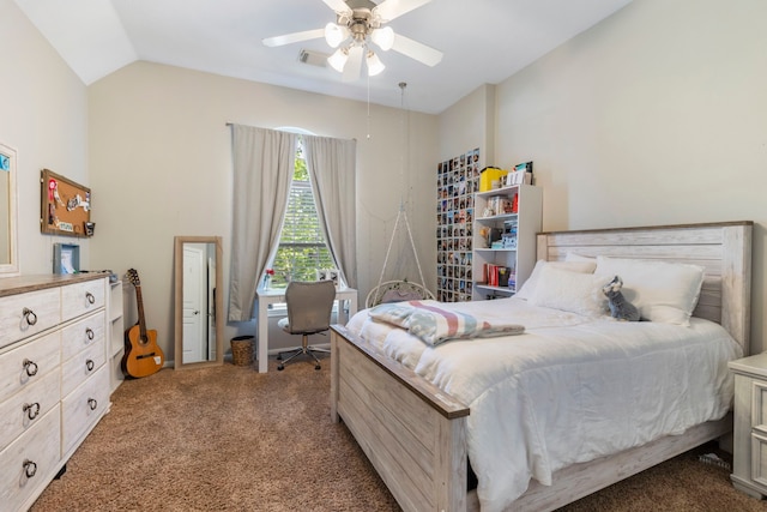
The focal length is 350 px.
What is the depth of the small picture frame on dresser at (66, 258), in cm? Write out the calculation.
Opposite edges: (64, 243), (64, 274)
Physical span ≈ 23.6 cm
Span in pixels = 274 - 243 = 31 px
Depth = focal length * physical span / span in pixels = 350 * 23.6 / 31 = 266.5 cm
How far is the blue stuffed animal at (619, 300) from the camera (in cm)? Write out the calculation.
Opposite edges: (613, 276), (638, 321)
Physical span ≈ 28.9 cm
Span in pixels = sqrt((638 - 613)^2 + (321 - 276)^2) = 51 px
Depth = focal length * physical span / span in pixels = 350 * 28.9 / 51 = 198.3 cm
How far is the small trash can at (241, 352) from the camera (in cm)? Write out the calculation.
Opposite edges: (242, 335), (242, 366)
Physical span ≈ 30.3 cm
Span in pixels = 366 - 335 = 31 px
Depth = focal length * physical span / span in pixels = 350 * 30.3 / 31 = 342.1 cm
